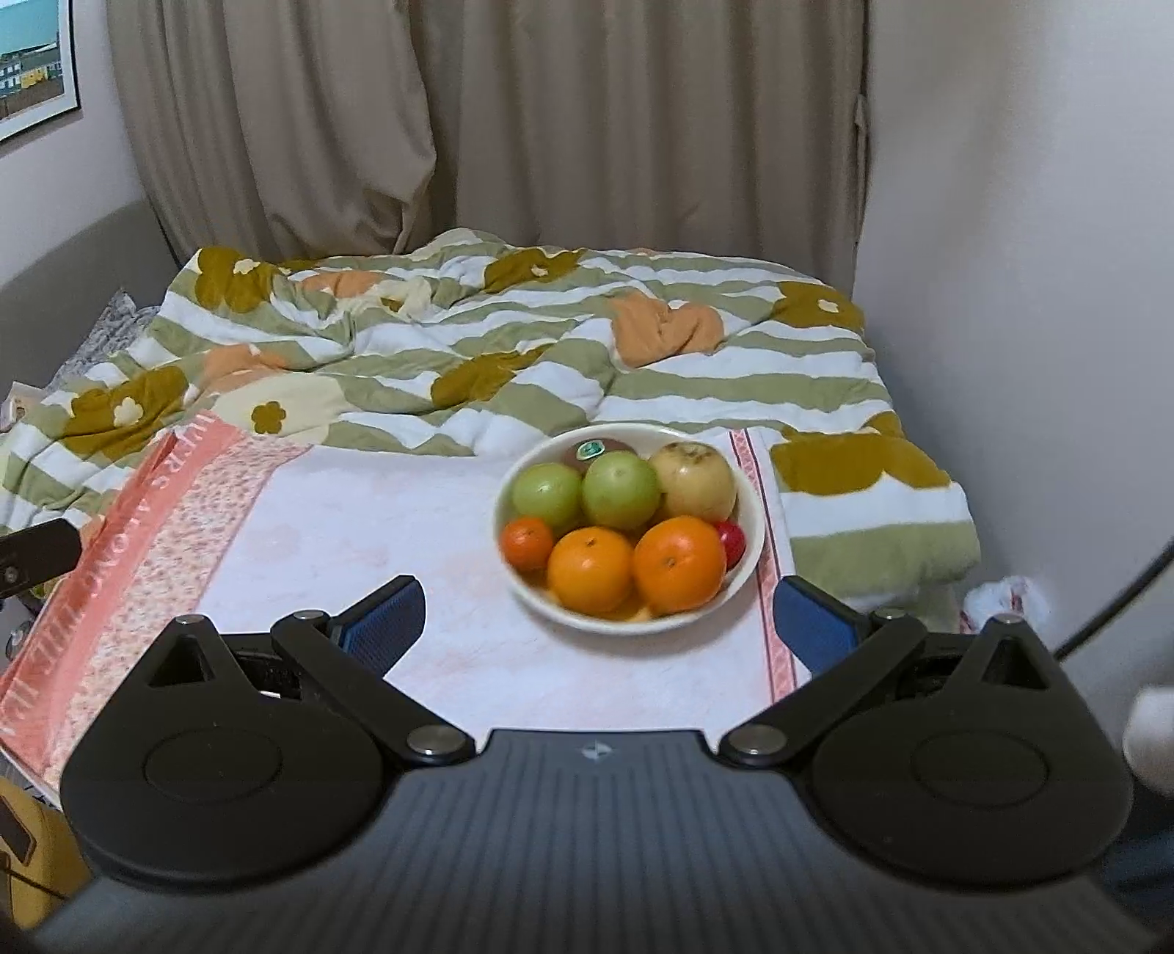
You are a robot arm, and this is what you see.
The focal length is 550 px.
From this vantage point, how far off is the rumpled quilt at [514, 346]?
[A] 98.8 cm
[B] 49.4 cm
[A] 98.8 cm
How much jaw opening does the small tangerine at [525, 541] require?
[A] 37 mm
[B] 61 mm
[A] 37 mm
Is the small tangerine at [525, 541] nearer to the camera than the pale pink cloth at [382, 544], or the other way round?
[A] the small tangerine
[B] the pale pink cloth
[A] the small tangerine
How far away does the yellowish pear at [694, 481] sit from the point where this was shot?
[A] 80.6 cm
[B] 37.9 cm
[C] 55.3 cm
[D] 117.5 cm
[B] 37.9 cm
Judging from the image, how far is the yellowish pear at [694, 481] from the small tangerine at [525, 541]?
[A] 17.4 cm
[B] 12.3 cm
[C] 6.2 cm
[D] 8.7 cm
[B] 12.3 cm
